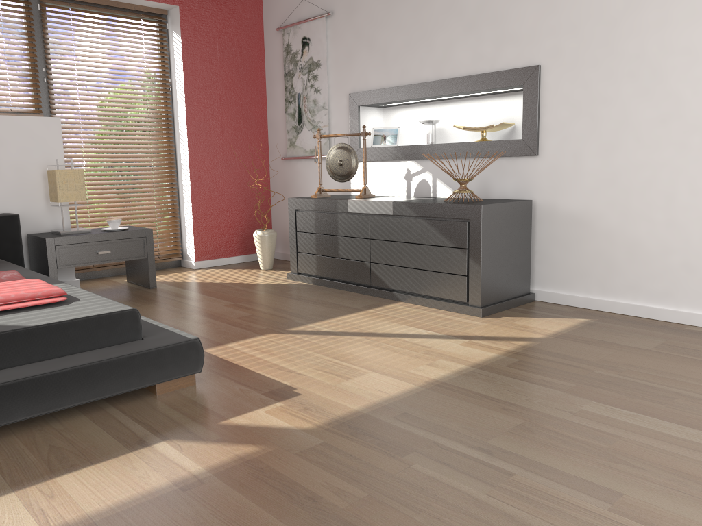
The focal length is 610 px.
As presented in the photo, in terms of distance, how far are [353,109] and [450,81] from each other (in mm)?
929

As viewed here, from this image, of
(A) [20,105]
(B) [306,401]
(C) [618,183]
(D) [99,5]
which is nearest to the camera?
(B) [306,401]

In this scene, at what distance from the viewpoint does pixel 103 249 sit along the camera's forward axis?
4039 millimetres

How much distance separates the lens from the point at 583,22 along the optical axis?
326 centimetres

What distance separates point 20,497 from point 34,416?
43 cm

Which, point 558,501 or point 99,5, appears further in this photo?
point 99,5

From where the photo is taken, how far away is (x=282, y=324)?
10.6ft

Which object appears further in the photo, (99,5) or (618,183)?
(99,5)

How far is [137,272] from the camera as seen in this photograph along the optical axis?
4411 millimetres

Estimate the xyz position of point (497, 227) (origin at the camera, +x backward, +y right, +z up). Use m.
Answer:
(-3.33, 0.80, 0.19)

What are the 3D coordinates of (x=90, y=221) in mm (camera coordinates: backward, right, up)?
(-4656, -1992, 318)

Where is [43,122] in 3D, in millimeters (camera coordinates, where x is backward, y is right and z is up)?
(-4114, -2081, 949)

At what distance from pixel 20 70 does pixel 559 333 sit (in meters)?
3.92

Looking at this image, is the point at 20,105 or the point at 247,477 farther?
the point at 20,105

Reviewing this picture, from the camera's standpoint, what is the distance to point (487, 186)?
12.6ft

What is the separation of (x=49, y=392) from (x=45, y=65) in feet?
10.7

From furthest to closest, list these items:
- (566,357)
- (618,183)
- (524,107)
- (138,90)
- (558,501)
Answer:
(138,90), (524,107), (618,183), (566,357), (558,501)

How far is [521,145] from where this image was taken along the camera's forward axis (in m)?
3.60

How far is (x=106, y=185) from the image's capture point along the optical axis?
15.7 feet

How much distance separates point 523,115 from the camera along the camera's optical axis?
3.57m

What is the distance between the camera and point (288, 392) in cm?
225

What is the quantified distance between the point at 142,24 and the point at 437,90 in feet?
8.06

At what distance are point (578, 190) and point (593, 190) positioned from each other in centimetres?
8
